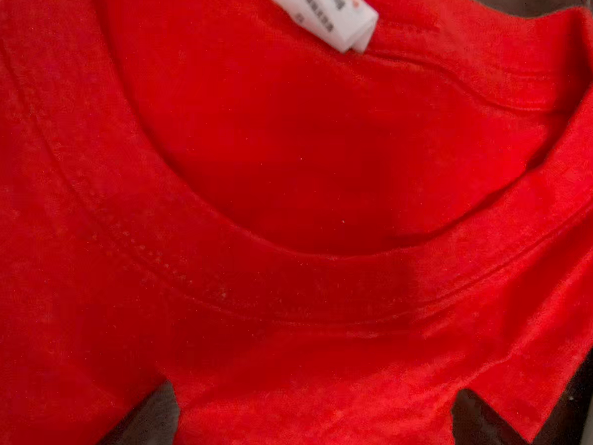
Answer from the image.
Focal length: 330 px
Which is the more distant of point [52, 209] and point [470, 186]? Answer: point [470, 186]
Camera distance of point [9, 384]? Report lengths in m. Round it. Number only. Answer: 0.09
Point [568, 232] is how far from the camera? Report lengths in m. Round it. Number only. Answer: 0.11
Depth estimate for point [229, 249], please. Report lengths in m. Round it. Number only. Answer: 0.09
